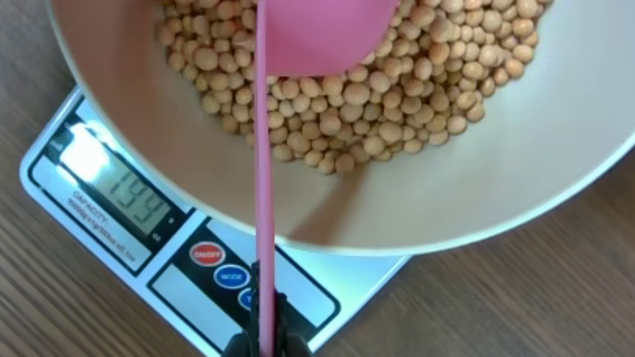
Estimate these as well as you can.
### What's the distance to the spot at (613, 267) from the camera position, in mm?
Somewhere near 235 millimeters.

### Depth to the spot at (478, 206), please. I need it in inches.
5.8 inches.

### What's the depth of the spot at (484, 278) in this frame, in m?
I'd say 0.234 meters.

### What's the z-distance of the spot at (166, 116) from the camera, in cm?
Roughly 15.1 centimeters.

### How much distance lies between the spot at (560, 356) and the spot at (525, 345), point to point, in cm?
About 1.7 centimeters, straight-line.

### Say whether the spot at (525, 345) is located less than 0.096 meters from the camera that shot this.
No.

